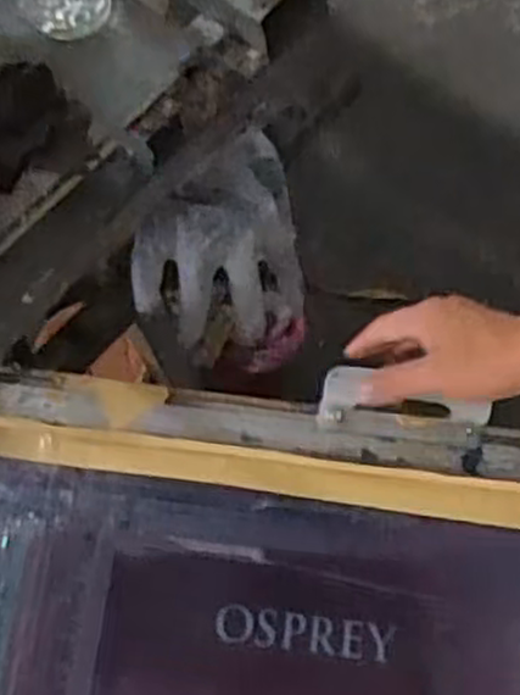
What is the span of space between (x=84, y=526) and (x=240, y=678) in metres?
0.155

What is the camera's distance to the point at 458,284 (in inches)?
57.32

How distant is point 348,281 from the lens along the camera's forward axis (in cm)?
144.6

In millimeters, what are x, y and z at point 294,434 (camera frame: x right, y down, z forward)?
(25, 63, 666)

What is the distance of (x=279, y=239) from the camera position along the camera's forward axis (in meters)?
0.735

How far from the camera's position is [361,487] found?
67.6cm

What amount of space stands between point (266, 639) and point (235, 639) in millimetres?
22

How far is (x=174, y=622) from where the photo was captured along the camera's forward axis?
65.4 cm

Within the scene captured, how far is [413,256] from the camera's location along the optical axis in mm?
1453

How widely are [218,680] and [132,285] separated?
293mm

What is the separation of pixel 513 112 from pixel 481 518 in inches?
40.21

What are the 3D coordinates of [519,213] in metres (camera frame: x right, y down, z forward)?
(0.415, -0.212, 1.450)

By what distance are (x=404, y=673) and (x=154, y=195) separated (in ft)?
1.280

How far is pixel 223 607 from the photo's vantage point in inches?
25.88

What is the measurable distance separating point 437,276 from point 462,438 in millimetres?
828

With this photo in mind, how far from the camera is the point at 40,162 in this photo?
62.7 centimetres

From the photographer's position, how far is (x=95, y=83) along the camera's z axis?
64.1cm

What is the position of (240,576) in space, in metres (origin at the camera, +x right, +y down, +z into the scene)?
(-0.013, 0.165, 0.663)
